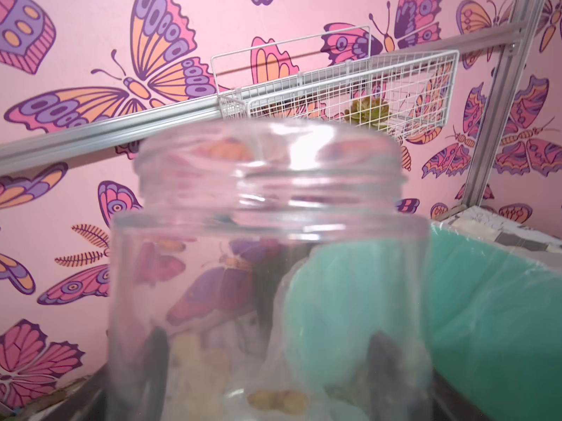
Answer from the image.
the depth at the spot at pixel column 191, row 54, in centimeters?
Looking through the camera, the spot at pixel column 191, row 54 is about 33.4 cm away.
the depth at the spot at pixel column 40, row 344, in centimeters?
Looking through the camera, the spot at pixel column 40, row 344 is about 39.7 cm away.
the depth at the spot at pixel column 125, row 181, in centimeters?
Looking through the camera, the spot at pixel column 125, row 181 is about 36.0 cm away.
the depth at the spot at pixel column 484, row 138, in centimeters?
Looking through the camera, the spot at pixel column 484, row 138 is about 64.3 cm away.
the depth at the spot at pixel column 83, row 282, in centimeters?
Looking through the camera, the spot at pixel column 83, row 282 is about 38.9 cm away.
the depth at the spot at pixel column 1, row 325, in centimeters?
Looking through the camera, the spot at pixel column 1, row 325 is about 35.8 cm away.
